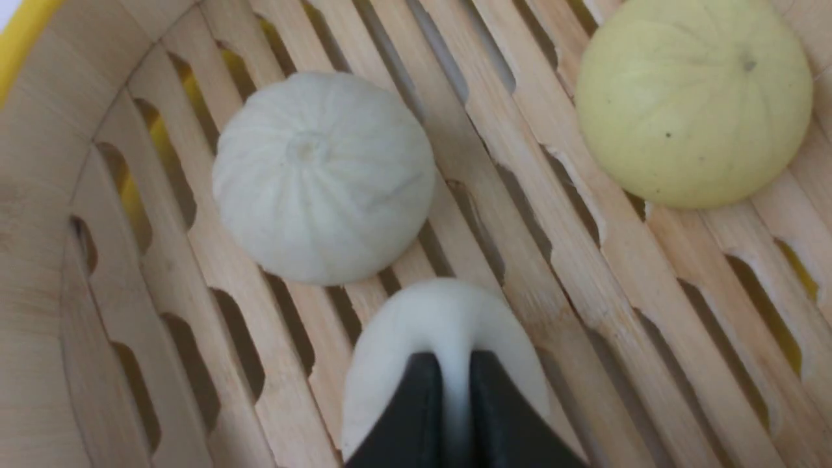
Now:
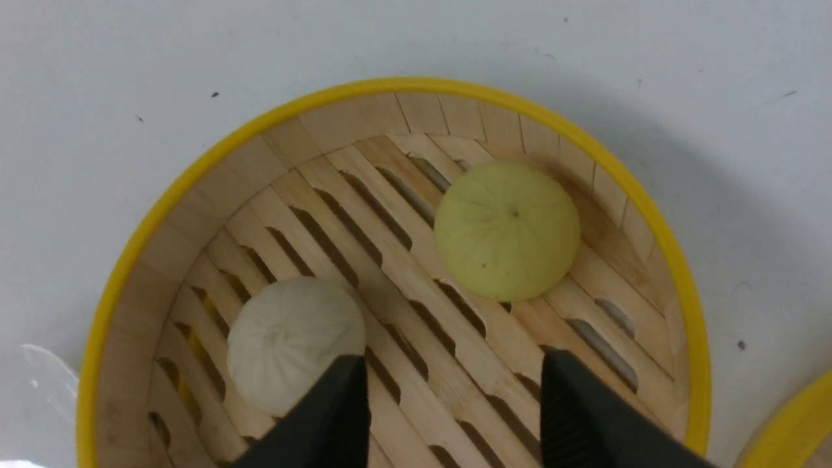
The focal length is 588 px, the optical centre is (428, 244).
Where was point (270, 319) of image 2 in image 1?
[304, 122]
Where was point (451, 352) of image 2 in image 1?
[545, 254]
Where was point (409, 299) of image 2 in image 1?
[496, 163]
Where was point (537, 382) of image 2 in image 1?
[660, 328]
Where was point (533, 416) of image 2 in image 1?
[650, 375]
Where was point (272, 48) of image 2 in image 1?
out of view
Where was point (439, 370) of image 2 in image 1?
[522, 274]
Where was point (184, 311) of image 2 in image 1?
[152, 84]
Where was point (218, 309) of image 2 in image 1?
[203, 96]
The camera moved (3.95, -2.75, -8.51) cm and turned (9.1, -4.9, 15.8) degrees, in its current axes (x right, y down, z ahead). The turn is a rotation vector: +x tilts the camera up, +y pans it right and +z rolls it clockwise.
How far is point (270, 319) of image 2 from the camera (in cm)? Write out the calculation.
Same point in image 1: (304, 122)
Lens distortion: small
Without the rotation = (304, 122) rotated by (-9.1, 4.9, -15.8) degrees = (342, 247)
Disparity in x = 342 - 270 = 72 px
Pixels from centre = 342 - 428 = -86 px
Depth = (focal length * move right - pixels from centre * move ahead) / disparity = (588 * 3.95 - (-86) * (-8.51)) / 72 = (2322.6 - 731.86) / 72 = 1590.74 / 72 = 22.1 cm
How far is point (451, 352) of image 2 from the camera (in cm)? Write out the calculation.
Same point in image 1: (545, 254)
Lens distortion: small
Without the rotation = (545, 254) rotated by (-9.1, 4.9, -15.8) degrees = (611, 308)
Disparity in x = 611 - 451 = 160 px
Pixels from centre = 611 - 428 = 183 px
Depth = (focal length * move right - pixels from centre * move ahead) / disparity = (588 * 3.95 - 183 * (-8.51)) / 160 = (2322.6 - (-1557.33)) / 160 = 3879.93 / 160 = 24.2 cm
